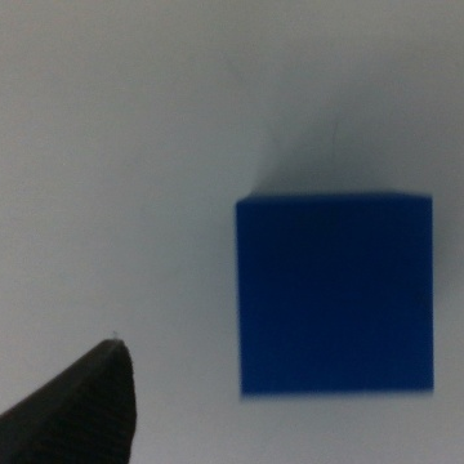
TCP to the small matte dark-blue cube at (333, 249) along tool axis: 0.033 metres
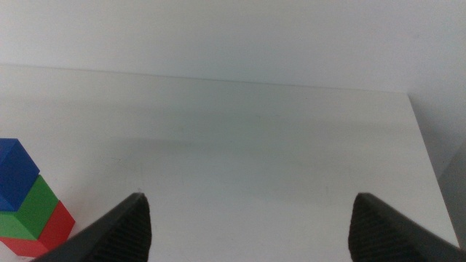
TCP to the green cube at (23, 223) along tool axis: 0.177 metres
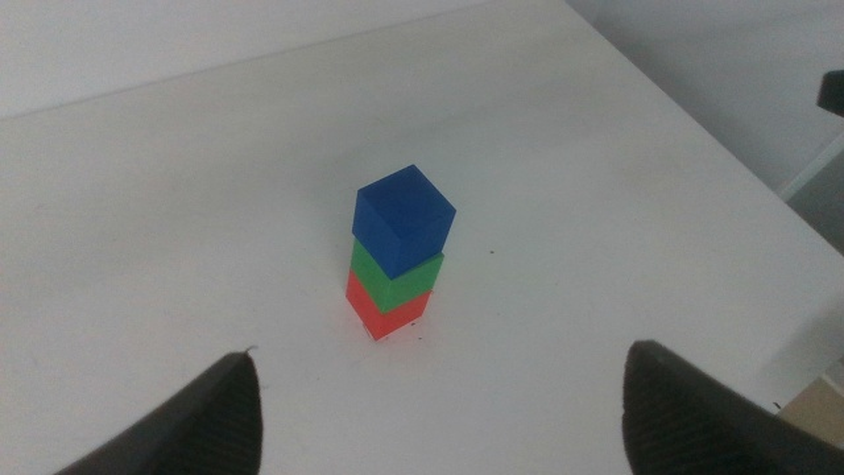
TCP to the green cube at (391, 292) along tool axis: 0.300 metres
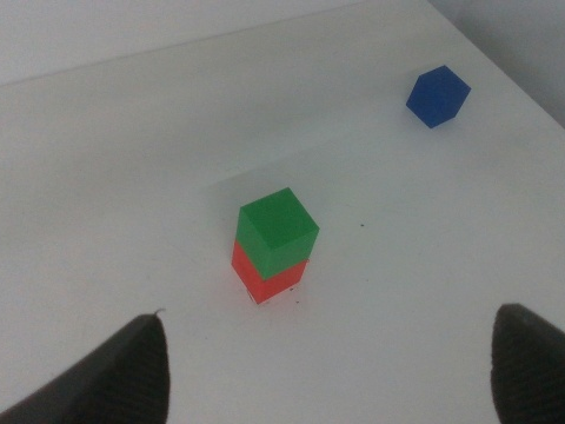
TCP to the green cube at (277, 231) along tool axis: 0.307 metres
